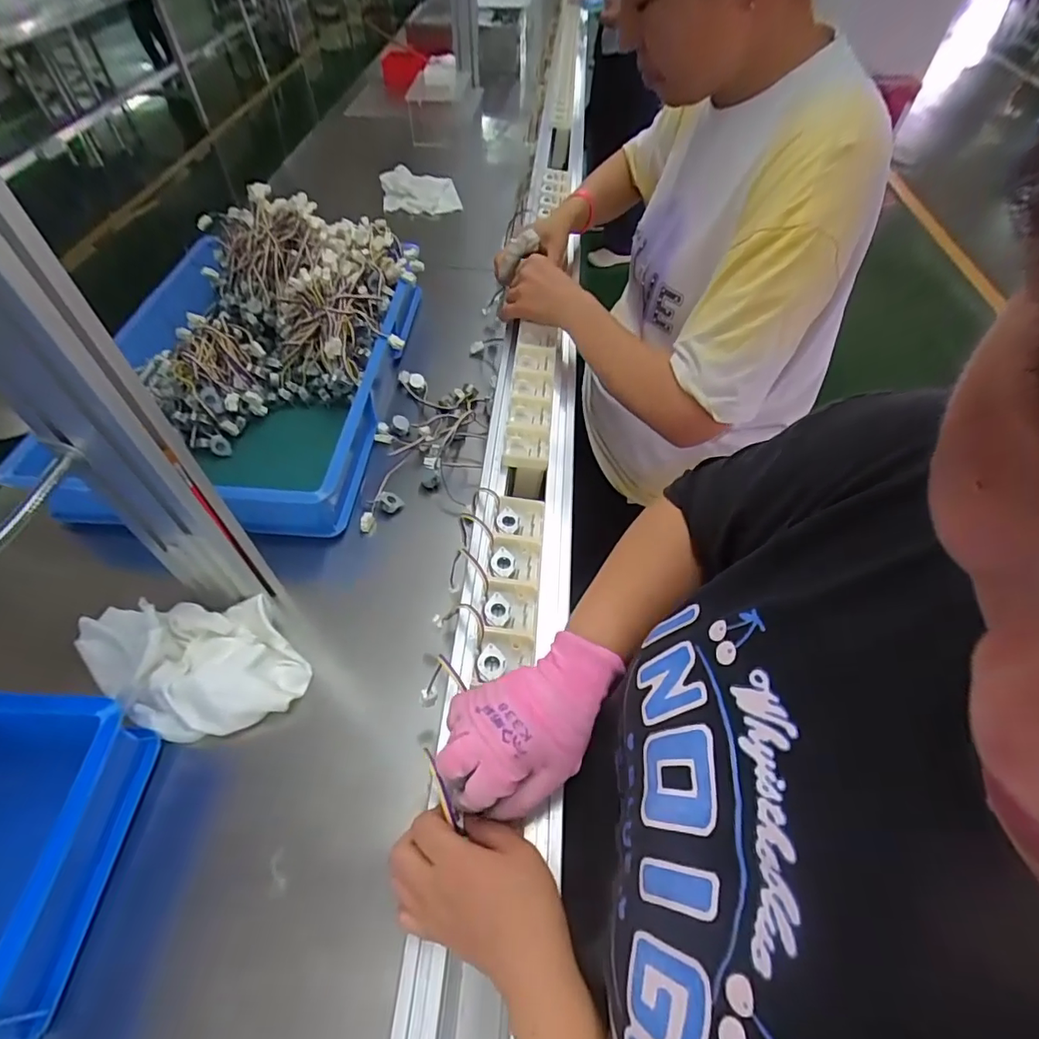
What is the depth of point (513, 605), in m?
0.477
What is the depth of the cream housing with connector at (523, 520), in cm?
54.4
